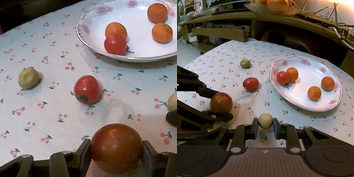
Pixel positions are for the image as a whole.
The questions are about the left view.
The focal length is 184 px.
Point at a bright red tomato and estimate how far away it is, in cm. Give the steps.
Pixel: (87, 90)
Endpoints: (78, 79), (98, 102)
Apparent size = sqrt((98 - 78)**2 + (102 - 79)**2) = 30 px
Real size ~ 3.3 cm
Distance = focal length * real size / apparent size = 184 * 3.3 / 30 = 20.2 cm
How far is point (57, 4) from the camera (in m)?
0.389
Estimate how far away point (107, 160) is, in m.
0.122
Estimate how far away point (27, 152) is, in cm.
17.2
